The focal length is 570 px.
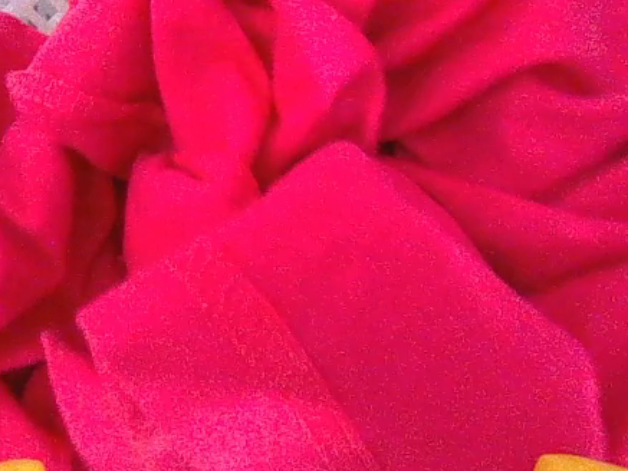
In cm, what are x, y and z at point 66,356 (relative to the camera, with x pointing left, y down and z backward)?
(5.0, 2.4, -10.9)

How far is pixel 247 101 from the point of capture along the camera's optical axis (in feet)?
0.395

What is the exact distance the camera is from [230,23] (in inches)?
4.57

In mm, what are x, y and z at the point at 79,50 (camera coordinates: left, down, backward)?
(50, -39, -119)

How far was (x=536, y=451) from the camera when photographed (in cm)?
9.5

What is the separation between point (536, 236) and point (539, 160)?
0.017 metres

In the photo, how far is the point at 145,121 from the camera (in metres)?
0.132

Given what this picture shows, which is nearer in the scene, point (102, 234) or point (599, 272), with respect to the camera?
point (599, 272)

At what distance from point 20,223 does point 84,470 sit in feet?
0.194

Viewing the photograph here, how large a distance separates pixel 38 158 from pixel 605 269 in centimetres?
12.3

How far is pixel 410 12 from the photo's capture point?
125mm

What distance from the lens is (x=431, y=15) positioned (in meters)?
0.124

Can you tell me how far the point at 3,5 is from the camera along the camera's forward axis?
20.6 cm

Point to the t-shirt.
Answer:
[401,287]

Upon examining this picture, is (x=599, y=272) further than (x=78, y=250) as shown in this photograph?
No

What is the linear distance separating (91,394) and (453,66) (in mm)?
100

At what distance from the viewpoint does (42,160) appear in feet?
0.412
